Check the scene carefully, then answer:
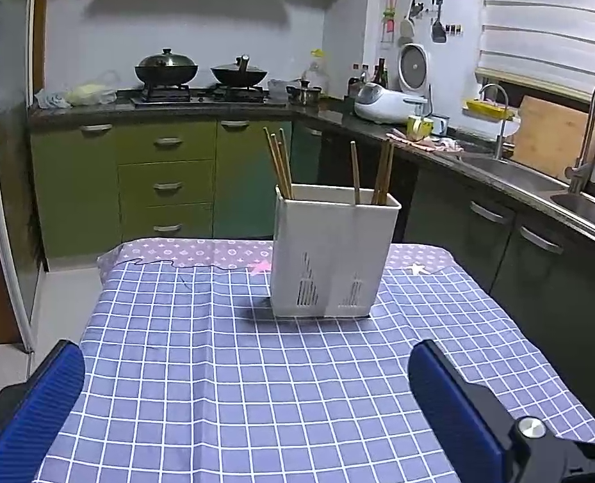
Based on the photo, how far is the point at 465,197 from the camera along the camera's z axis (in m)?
1.073

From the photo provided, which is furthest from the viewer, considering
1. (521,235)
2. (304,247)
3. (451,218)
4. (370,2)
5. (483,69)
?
(370,2)

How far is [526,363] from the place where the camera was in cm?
45.1

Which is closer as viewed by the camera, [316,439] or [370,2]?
[316,439]

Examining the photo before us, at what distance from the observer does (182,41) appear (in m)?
1.972

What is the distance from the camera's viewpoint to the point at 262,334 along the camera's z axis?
1.508 feet

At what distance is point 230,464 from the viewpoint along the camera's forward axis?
292 millimetres

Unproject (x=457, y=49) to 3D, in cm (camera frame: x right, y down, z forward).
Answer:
(78.8, -89.4, 160.8)

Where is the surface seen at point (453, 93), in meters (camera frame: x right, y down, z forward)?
(0.755, -0.690, 1.677)

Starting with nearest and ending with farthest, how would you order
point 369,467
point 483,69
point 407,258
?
point 369,467 < point 407,258 < point 483,69

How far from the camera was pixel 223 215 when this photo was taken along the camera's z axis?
2.005 m

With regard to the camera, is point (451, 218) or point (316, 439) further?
point (451, 218)

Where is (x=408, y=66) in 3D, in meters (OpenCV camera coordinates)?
(0.576, -0.862, 1.786)

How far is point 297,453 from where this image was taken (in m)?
0.313

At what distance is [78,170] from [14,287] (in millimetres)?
675

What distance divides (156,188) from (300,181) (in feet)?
2.305

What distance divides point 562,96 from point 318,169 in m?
1.153

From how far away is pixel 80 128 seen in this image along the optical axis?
1.473 metres

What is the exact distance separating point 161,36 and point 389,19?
1.289 m

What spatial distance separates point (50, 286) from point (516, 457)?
1.956 metres

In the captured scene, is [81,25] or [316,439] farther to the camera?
[81,25]

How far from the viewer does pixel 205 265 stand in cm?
59.0

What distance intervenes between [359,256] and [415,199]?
87.4 centimetres
